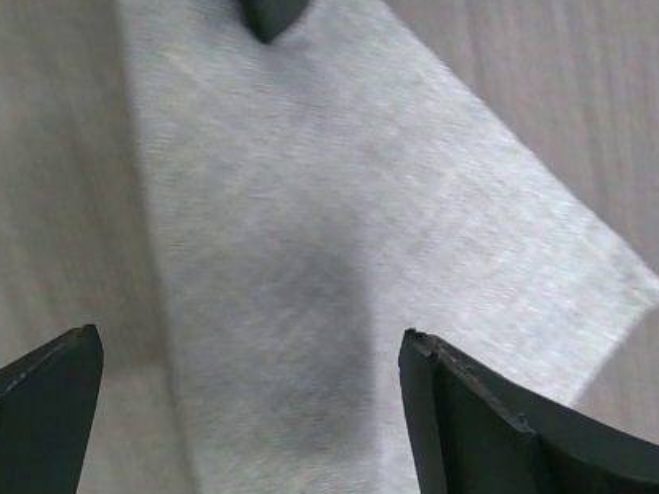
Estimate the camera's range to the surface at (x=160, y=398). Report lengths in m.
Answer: About 0.180 meters.
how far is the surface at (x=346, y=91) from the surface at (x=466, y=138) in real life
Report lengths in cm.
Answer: About 4.4 centimeters, straight-line.
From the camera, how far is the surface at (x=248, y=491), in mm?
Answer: It's 195 millimeters away.
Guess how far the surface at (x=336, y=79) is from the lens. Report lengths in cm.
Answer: Depth: 18.6 centimeters.
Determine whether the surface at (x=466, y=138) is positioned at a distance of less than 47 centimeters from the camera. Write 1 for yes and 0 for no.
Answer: 1
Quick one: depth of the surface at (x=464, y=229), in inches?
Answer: 8.3 inches, roughly.
